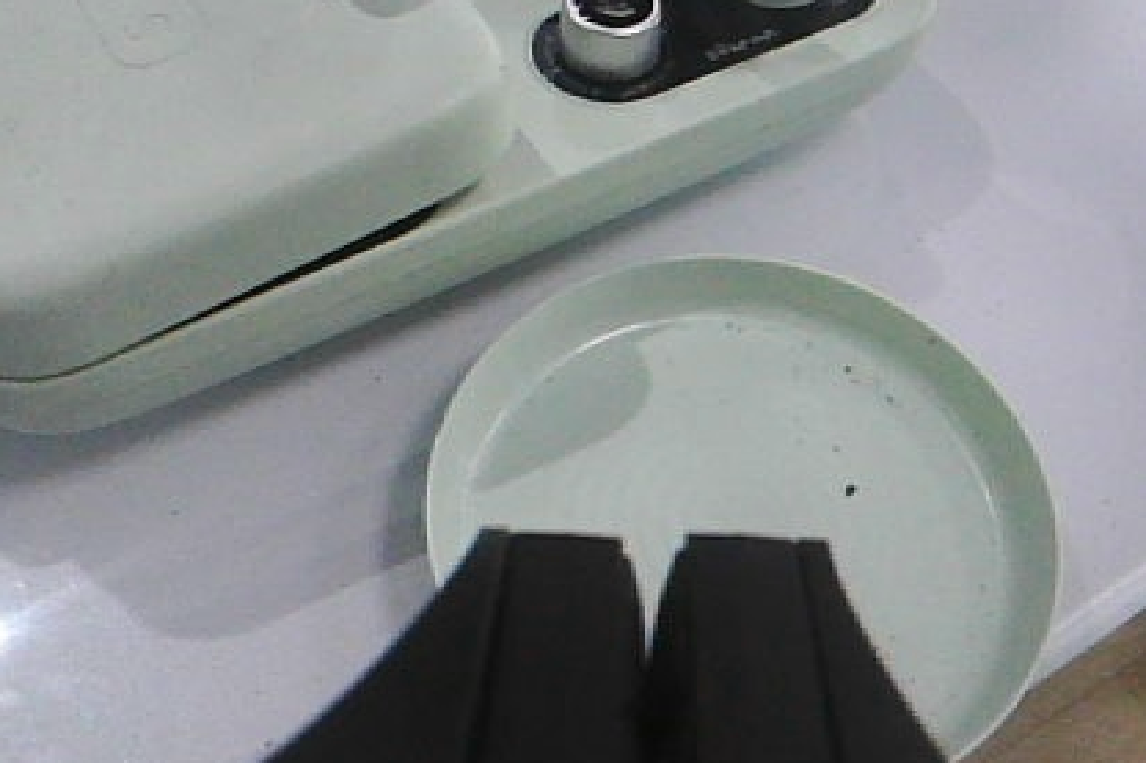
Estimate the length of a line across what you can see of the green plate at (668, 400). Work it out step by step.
Actual size ~ 18.3 cm
Edges: (472, 369), (1057, 574)
Size in pixels = sqrt((1057 - 472)**2 + (574 - 369)**2) = 620 px
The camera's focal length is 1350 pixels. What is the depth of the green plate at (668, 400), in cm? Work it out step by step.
Depth = focal length * actual size / size in pixels = 1350 * 18.3 / 620 = 39.8 cm
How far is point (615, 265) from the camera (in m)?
0.472
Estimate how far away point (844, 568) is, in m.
0.400
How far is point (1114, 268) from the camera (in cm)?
49.2
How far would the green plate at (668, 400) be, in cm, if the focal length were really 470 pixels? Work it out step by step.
Depth = focal length * actual size / size in pixels = 470 * 18.3 / 620 = 13.9 cm
